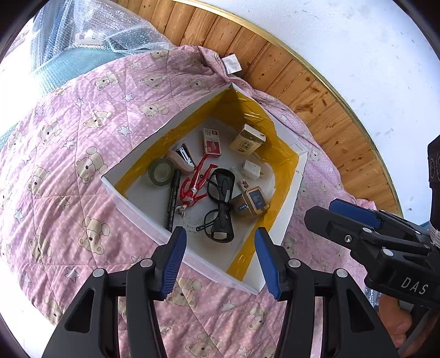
What's the depth of the stapler near (181, 159) in this frame? Measure in inches. Just the number.
Answer:
11.9
Is the surface at (145, 100) at less than 20 inches from the camera?
Answer:
yes
What's the depth to the black marker near (173, 199)? Measure in inches. Just the number.
Answer:
11.0
What's the camera's distance to the white box near (138, 197)? Measure in inches. Just the number.
Answer:
10.2
Please report the distance between the lens and the surface at (262, 260). Measure in inches. Just the number.
Answer:
3.7
